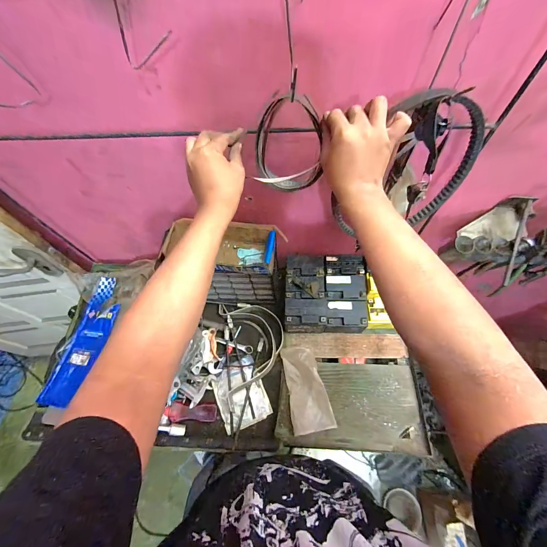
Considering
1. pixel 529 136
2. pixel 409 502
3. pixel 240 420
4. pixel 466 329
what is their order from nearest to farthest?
1. pixel 466 329
2. pixel 529 136
3. pixel 240 420
4. pixel 409 502

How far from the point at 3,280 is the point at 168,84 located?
0.968m

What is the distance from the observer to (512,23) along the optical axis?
35.2cm

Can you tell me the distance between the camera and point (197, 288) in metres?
0.361

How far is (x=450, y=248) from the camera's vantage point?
57.4cm

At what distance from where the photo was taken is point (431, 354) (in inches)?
11.51

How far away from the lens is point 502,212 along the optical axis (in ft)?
2.038

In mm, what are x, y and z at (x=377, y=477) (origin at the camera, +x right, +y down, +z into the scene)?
(460, 904, 1206)

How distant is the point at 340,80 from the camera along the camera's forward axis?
428 millimetres

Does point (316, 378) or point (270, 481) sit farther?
point (316, 378)

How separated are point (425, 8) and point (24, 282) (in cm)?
131.5

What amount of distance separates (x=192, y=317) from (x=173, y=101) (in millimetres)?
401

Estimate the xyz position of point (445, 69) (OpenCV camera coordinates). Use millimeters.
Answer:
(255, -303, 404)

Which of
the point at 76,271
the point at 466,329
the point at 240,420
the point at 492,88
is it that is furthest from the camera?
the point at 76,271

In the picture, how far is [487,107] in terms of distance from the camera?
0.430m

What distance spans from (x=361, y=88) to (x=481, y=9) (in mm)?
157

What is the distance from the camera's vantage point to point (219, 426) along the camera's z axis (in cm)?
68.1

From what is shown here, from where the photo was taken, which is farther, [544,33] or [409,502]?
[409,502]

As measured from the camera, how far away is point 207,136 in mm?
405

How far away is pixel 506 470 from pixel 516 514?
0.088ft

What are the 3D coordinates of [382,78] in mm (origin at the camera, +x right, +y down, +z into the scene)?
(168, -300, 419)

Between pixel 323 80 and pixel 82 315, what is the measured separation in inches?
34.58

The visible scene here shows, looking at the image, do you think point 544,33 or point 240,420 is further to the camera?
point 240,420
